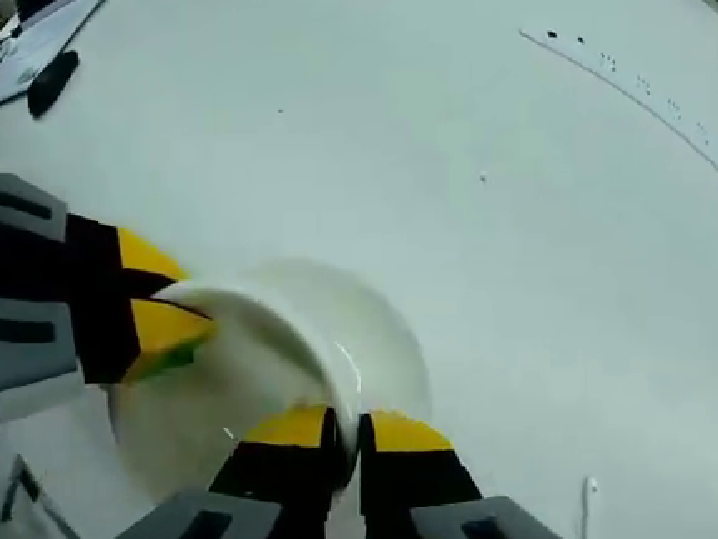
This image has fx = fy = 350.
Is point (x=251, y=415) farther from the camera than point (x=567, y=378)?
no
Give an estimate of the distance between point (x=83, y=118) and point (x=630, y=203).
As the crow flies, point (x=83, y=118) to point (x=630, y=203) is 19.0 in.
Need to know how much deeper point (x=83, y=118) is than point (x=630, y=203).
The additional distance from the camera to point (x=83, y=118), beyond point (x=630, y=203), is 2.4 in.
how far apart point (x=567, y=378) and point (x=491, y=430)
From point (x=567, y=378) to point (x=491, y=430) it is 2.1 in.
Estimate the real-world distance between point (x=374, y=29) and point (x=251, y=415).
The actual distance between point (x=374, y=29) and point (x=251, y=415) is close to 11.2 in.
If I'm looking through this camera, how far away is point (x=491, y=430)?
Point (x=491, y=430) sits 6.4 in from the camera.
